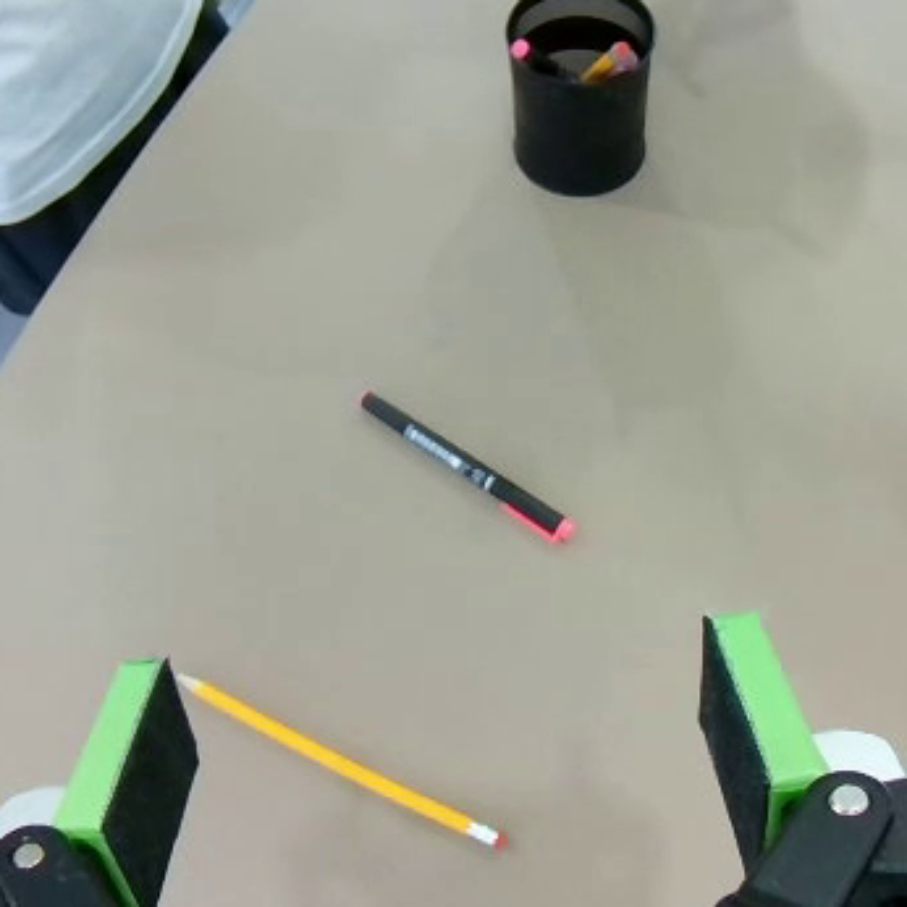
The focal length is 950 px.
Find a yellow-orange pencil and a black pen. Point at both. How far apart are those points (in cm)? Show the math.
Yellow-orange pencil: at (415, 803), depth: about 42.3 cm
Black pen: at (557, 528), depth: about 47.1 cm
Difference across the image: about 14.5 cm
Depth difference = 47.1 - 42.3 = 4.8 cm
Distance = sqrt(difference across the image^2 + depth difference^2) = sqrt(14.5^2 + 4.8^2) = 15.3 cm
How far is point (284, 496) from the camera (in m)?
0.51
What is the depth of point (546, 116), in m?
0.51
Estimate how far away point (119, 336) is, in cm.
56.1
